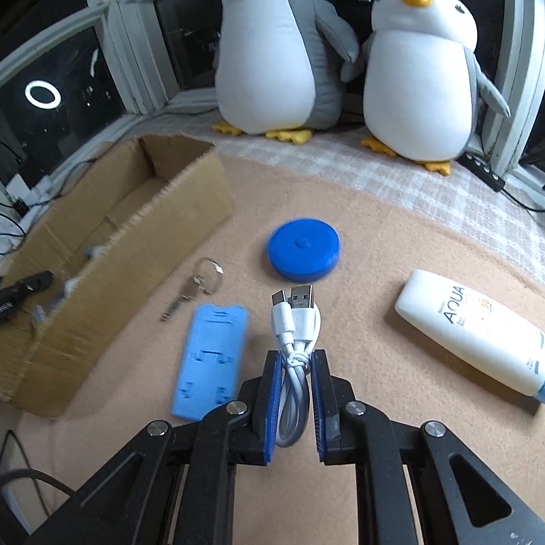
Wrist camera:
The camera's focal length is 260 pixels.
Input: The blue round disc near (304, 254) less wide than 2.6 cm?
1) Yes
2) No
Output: 2
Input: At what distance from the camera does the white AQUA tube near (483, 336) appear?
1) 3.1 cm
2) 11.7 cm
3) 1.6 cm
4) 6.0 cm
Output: 2
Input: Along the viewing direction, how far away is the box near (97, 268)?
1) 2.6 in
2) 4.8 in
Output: 2
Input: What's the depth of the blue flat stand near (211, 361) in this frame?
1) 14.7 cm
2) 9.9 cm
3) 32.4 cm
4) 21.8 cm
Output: 1
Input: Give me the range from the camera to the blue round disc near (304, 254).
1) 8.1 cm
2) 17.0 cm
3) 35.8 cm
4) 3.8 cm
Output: 2
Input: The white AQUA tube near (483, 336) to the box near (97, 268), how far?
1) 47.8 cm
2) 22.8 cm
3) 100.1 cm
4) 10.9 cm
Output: 2
